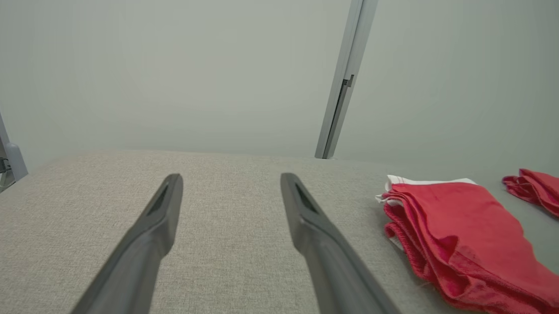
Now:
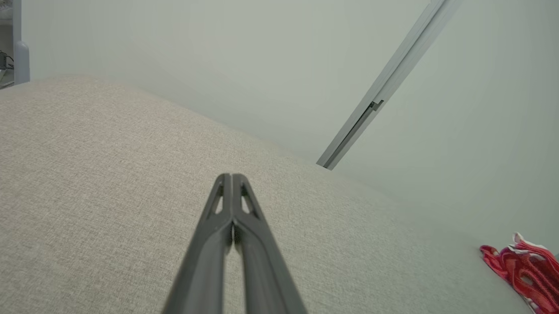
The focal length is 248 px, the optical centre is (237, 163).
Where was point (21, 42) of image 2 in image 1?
[10, 144]
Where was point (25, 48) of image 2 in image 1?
[16, 147]
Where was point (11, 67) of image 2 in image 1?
[10, 167]
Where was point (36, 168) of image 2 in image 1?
[38, 258]
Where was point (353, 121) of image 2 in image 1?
[333, 104]
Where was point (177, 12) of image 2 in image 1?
[136, 68]
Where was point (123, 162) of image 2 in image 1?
[116, 225]
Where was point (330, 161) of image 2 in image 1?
[327, 149]
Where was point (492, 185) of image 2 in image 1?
[495, 113]
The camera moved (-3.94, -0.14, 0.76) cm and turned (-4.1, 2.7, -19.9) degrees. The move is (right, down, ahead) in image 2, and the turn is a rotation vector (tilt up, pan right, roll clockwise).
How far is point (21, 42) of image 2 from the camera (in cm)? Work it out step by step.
In image 1: (10, 144)
Lens distortion: too large to triangulate
Depth ≈ 68.9 cm
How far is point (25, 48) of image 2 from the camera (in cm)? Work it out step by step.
In image 1: (16, 147)
Lens distortion: too large to triangulate
Depth ≈ 69.9 cm
